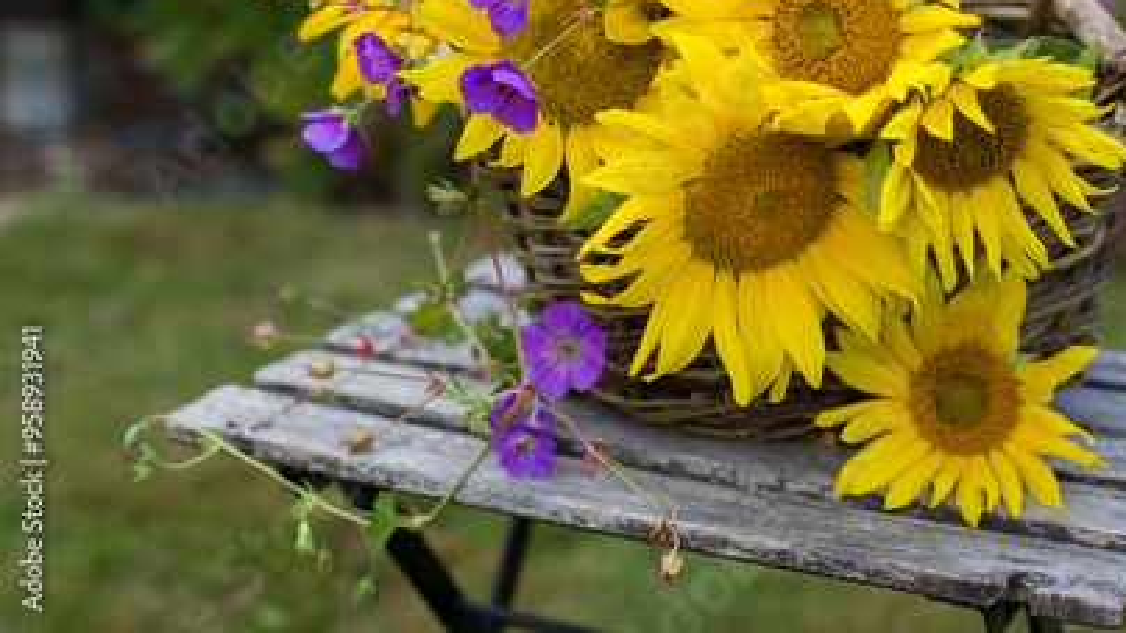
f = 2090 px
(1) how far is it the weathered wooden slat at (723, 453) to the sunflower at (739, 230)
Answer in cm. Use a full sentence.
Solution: Measured point to point, the weathered wooden slat at (723, 453) and the sunflower at (739, 230) are 14.5 cm apart.
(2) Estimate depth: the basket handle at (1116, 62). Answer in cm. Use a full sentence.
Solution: The estimated depth of the basket handle at (1116, 62) from the camera is 95.2 cm.
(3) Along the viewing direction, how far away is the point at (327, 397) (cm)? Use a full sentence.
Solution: Looking through the camera, the point at (327, 397) is about 101.4 cm away.
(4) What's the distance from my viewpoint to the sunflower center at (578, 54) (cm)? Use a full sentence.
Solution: The camera is separated from the sunflower center at (578, 54) by 89.4 cm.
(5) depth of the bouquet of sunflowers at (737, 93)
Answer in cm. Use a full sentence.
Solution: Looking through the camera, the bouquet of sunflowers at (737, 93) is about 83.5 cm away.
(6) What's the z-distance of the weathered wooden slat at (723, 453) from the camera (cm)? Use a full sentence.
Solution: Looking through the camera, the weathered wooden slat at (723, 453) is about 95.9 cm away.
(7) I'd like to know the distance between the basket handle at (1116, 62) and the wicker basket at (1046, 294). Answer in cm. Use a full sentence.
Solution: The estimated distance from the wicker basket at (1046, 294) to the basket handle at (1116, 62) is 11.0 cm.
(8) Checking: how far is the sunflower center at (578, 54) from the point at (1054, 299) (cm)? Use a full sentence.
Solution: As the crow flies, the sunflower center at (578, 54) to the point at (1054, 299) is 24.7 cm.
